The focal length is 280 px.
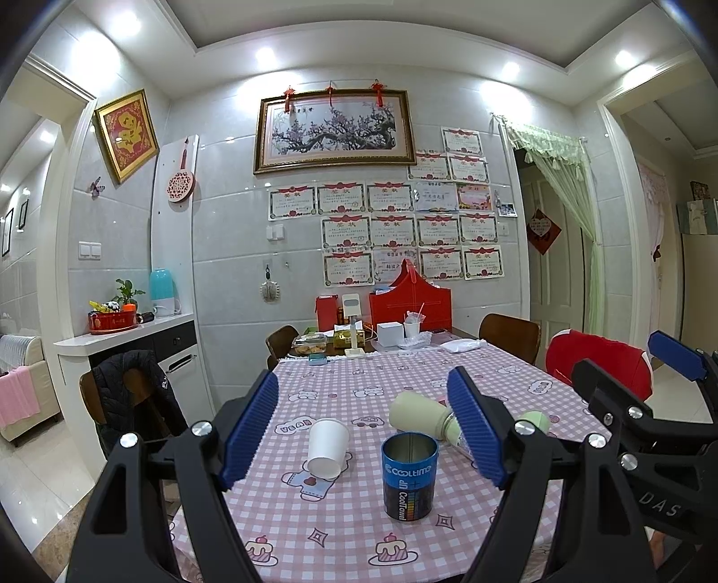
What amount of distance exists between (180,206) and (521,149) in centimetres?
234.2

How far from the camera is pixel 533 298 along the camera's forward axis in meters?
2.29

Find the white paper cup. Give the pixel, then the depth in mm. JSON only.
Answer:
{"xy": [326, 446], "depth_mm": 378}

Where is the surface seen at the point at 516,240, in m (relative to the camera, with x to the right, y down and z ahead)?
(1.009, -0.387, 1.569)

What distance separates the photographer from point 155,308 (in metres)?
1.29

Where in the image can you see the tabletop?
(359, 551)

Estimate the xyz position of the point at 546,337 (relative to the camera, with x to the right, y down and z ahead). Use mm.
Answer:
(1753, 351, 2172)

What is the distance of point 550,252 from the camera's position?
2051 mm

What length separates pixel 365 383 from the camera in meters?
0.77

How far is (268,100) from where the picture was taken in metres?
1.39

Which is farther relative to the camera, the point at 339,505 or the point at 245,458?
the point at 339,505

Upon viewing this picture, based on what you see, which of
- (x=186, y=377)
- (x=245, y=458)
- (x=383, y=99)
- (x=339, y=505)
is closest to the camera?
(x=245, y=458)

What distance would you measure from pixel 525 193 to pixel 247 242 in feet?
7.94

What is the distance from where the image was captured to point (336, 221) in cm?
150.6

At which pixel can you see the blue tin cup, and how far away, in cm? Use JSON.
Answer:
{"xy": [409, 477], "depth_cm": 25.2}

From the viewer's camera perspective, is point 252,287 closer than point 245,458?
No

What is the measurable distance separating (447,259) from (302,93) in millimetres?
1415

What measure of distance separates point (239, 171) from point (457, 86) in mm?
1607

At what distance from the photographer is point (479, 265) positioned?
1569 mm

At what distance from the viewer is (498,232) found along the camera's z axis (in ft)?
5.11
